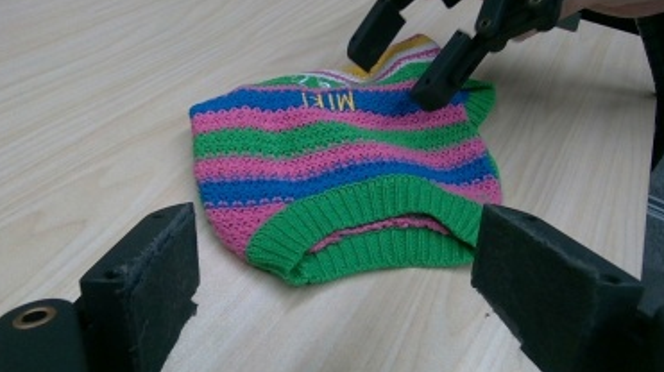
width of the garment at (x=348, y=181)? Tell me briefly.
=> Looks like 159mm.
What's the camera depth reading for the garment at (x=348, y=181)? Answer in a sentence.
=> That's 195mm.
